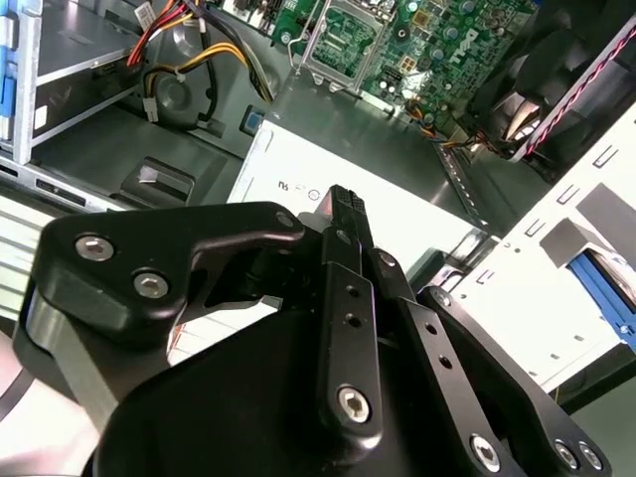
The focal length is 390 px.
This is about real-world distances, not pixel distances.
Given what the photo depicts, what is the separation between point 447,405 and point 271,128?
0.16 metres

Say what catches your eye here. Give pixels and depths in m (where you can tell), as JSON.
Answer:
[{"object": "disk", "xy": [605, 283], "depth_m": 0.330}, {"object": "pale holder", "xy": [537, 249]}]

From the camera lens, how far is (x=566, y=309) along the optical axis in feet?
1.51

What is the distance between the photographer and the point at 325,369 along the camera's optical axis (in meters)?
0.07

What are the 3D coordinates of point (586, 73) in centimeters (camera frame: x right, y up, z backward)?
(11.7, 7.1, -16.9)

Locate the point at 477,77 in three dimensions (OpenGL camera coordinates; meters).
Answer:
(0.126, 0.125, -0.306)

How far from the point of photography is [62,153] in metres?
0.26

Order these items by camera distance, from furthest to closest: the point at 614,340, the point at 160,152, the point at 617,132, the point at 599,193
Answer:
the point at 614,340, the point at 599,193, the point at 160,152, the point at 617,132

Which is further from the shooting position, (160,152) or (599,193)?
(599,193)

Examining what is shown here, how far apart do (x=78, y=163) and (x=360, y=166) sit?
19.3cm

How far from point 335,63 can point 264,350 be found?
27.3cm

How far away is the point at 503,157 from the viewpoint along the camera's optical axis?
7.98 inches

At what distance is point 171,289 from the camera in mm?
72

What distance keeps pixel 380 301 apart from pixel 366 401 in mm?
46

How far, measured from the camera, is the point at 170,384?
62 millimetres

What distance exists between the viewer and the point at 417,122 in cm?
32.8

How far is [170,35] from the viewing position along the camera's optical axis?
12.24 inches

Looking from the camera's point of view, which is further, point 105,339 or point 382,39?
point 382,39
